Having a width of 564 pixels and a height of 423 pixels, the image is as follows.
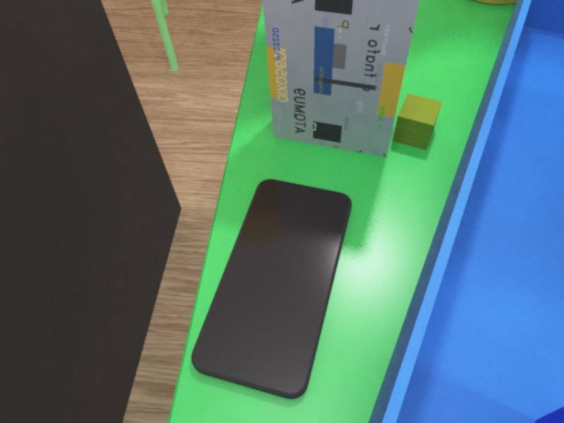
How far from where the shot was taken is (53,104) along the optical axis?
2.398ft

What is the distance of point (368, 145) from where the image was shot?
1.265ft

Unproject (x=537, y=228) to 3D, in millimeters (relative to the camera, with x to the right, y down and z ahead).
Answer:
(188, 12, 343)

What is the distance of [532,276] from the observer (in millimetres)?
322

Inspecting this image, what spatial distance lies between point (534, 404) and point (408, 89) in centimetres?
28.1

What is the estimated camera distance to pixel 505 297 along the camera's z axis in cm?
31.4

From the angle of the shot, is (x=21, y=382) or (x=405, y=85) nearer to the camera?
(x=405, y=85)

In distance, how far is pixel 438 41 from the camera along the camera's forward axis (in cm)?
47.6

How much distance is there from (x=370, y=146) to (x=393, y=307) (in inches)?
5.40

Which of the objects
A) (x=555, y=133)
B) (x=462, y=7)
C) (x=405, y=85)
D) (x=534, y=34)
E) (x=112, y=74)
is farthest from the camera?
(x=112, y=74)

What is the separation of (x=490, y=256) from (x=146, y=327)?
1017 millimetres

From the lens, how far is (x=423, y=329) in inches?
7.26

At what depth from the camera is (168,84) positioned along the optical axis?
173.1 cm

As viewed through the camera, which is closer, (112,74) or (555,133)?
(555,133)

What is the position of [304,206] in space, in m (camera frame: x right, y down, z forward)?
(0.017, -0.004, 0.357)

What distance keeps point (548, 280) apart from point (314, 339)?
0.167m

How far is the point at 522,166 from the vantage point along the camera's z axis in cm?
37.6
